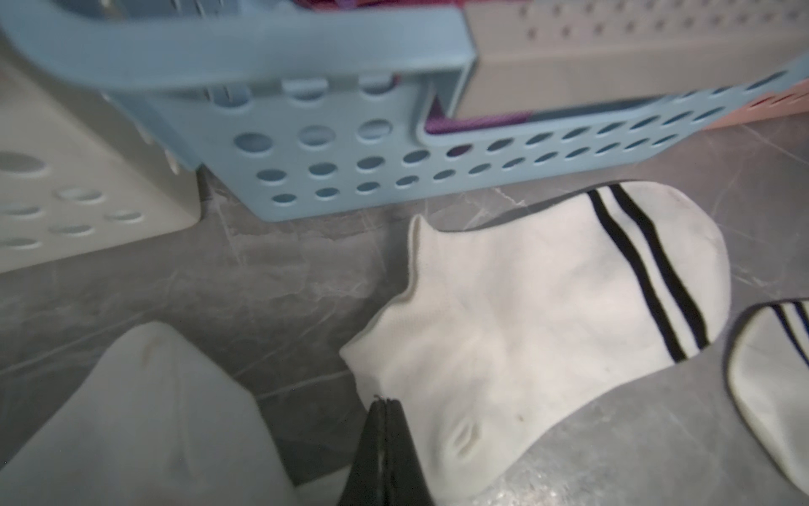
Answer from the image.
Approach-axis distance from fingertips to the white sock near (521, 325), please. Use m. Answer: 0.027 m
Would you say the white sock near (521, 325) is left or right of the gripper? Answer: right
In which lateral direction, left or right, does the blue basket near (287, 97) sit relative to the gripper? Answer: left
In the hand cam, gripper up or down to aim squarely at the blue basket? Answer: up
